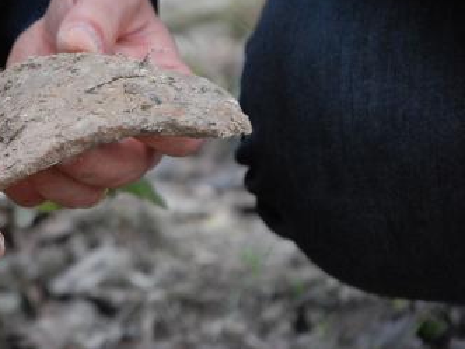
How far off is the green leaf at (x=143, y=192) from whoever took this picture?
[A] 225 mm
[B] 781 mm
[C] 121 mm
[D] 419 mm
[B] 781 mm

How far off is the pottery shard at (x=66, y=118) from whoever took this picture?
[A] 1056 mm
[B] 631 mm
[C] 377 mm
[B] 631 mm

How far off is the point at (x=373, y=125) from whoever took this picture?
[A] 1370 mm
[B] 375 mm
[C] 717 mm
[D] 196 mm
[C] 717 mm

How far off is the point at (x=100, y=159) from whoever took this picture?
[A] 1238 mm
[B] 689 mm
[B] 689 mm

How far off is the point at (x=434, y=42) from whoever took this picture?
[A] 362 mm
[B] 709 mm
[B] 709 mm

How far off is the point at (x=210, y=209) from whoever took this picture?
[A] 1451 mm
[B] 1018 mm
[B] 1018 mm

